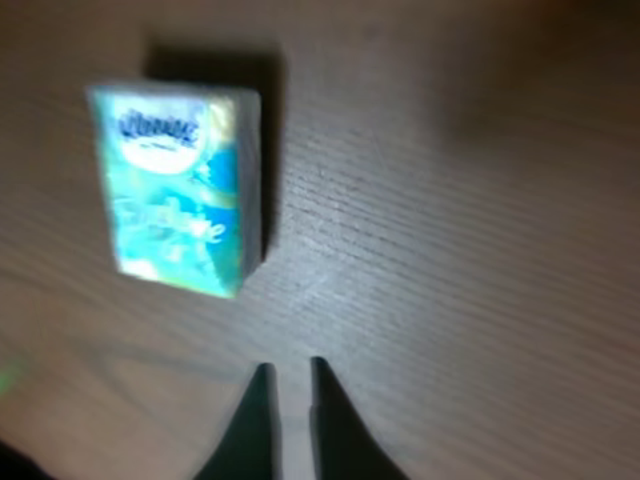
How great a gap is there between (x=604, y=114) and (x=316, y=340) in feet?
0.43

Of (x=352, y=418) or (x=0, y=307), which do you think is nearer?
(x=352, y=418)

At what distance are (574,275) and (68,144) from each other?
20.6 centimetres

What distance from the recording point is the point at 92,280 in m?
0.21

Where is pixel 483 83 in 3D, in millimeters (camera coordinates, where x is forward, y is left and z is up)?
(134, -49, 47)

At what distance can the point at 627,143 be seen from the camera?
0.433ft

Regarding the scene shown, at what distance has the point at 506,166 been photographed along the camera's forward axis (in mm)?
142

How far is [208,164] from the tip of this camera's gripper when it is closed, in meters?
0.08

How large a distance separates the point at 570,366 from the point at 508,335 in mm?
24

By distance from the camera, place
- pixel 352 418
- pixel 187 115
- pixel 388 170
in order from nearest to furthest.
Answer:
pixel 352 418, pixel 187 115, pixel 388 170

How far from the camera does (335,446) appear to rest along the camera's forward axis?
62 millimetres

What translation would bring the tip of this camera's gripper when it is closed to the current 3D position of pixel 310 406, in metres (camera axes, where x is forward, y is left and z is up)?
(0.115, -0.004, -0.046)

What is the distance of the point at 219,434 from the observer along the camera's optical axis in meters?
0.24

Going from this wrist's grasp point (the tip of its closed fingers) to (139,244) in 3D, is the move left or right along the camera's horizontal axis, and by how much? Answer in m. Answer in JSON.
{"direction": "left", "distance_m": 0.059}

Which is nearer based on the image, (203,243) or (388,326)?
(203,243)

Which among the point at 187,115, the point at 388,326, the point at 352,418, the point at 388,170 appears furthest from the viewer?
the point at 388,326

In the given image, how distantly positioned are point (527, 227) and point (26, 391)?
0.32 metres

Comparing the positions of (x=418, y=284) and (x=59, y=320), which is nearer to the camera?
(x=418, y=284)

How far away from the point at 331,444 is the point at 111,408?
248mm

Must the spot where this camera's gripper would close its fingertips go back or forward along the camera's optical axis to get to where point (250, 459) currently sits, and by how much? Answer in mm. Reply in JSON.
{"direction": "back", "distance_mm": 36}

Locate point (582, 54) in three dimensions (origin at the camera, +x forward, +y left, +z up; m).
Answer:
(0.125, -0.072, 0.051)

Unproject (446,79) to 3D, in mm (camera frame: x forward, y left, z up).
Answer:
(136, -38, 49)

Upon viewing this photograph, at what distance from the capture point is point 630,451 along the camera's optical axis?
175 mm

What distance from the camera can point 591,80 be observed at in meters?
0.13

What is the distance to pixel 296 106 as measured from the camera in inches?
5.93

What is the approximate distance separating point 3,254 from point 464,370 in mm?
243

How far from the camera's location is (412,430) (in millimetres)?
199
